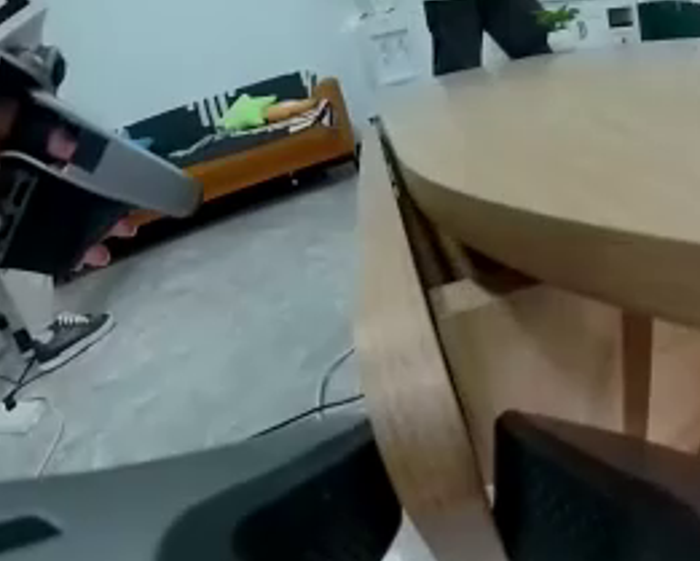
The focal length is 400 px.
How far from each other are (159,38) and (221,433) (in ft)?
7.786

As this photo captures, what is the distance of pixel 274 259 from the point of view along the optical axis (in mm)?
1405

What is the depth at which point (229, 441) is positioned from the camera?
70.8 centimetres

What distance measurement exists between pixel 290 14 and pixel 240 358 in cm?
217.1

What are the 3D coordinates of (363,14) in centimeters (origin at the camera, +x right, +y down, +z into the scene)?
(1.4, -158.0, 211.6)

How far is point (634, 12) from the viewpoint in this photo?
200.7 centimetres

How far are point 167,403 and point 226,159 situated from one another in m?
1.317

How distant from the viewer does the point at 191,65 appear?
2.231m

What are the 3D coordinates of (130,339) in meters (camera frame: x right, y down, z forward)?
(-0.660, 0.186, 1.203)

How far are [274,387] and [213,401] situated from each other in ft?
0.456

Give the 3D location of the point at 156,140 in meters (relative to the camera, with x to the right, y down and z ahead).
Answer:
(-1.194, -0.793, 2.325)

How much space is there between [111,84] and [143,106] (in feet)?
0.802

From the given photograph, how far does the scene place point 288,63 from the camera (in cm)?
230.3

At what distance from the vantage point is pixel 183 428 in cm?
78.3

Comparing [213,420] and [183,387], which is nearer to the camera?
[213,420]

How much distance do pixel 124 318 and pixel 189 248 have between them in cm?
56.4

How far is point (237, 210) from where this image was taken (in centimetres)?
223.3

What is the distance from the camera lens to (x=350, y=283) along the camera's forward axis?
42.10 inches

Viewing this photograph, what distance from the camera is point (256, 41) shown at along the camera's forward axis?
222.4cm
